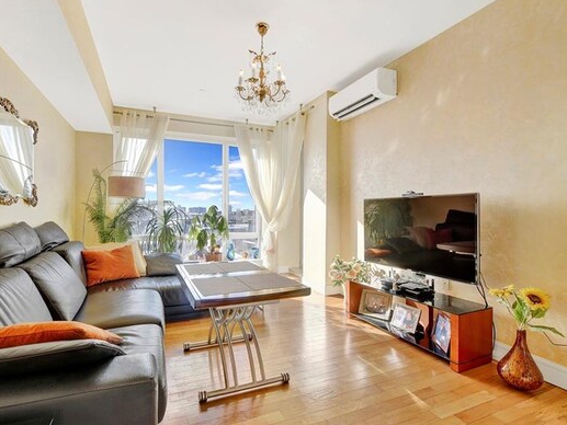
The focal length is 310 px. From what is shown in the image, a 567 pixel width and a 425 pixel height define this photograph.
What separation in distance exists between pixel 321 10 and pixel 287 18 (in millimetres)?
288

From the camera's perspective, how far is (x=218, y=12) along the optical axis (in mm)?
2520

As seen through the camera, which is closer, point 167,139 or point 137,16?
point 137,16

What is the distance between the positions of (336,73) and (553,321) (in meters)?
3.07

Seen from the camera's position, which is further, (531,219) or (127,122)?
(127,122)

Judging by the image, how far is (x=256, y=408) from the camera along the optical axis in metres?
1.82

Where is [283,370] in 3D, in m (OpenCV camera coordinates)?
(0.00, 1.15, 2.25)

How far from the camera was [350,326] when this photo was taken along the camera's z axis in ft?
10.1

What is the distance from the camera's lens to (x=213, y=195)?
5401 millimetres

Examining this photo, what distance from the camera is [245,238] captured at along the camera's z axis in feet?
18.5

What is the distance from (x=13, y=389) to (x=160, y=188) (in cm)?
429

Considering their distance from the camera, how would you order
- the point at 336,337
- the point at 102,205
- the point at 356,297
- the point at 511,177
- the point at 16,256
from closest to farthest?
the point at 16,256 < the point at 511,177 < the point at 336,337 < the point at 356,297 < the point at 102,205

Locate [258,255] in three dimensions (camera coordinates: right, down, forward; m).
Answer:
(-0.47, 0.79, 5.66)

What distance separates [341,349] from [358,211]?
6.15ft

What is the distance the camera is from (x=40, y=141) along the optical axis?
118 inches

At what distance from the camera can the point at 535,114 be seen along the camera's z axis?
2.20m

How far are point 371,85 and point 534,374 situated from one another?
9.23ft

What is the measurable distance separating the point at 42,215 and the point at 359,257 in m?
3.57

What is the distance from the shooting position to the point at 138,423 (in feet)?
3.56

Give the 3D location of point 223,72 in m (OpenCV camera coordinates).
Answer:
(-0.71, -1.63, 3.59)

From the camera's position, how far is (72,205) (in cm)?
435

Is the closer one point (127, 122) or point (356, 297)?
point (356, 297)

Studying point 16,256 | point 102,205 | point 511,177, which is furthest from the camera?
point 102,205
